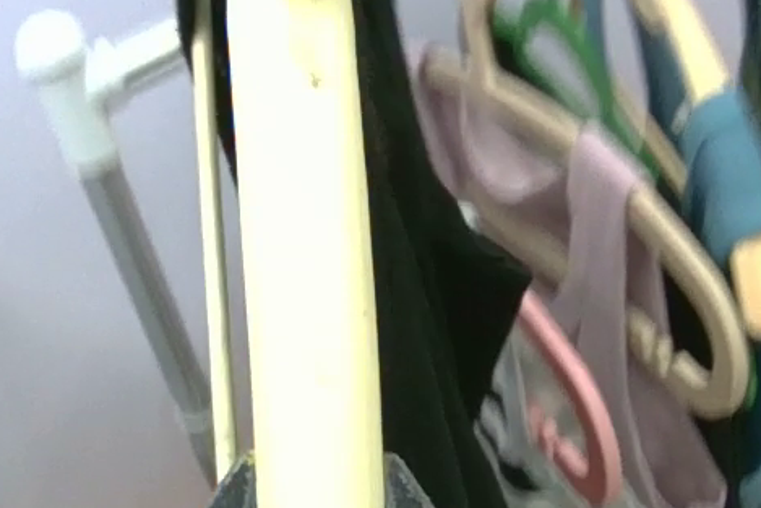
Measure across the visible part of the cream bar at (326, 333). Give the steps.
Real span ≈ 1.3 cm
Edge pixels: (247, 337), (376, 331)
Apparent span = √((376 − 247)² + (337 − 331)²) = 129 px
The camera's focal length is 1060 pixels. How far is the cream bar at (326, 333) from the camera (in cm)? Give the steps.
Distance from the camera = focal length × real span ÷ apparent span = 1060 × 1.3 ÷ 129 = 10.7 cm
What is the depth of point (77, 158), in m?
0.473
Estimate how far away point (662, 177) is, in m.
0.533
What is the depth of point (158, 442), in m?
0.946
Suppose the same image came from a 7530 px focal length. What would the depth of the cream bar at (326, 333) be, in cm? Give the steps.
Distance from the camera = focal length × real span ÷ apparent span = 7530 × 1.3 ÷ 129 = 75.9 cm
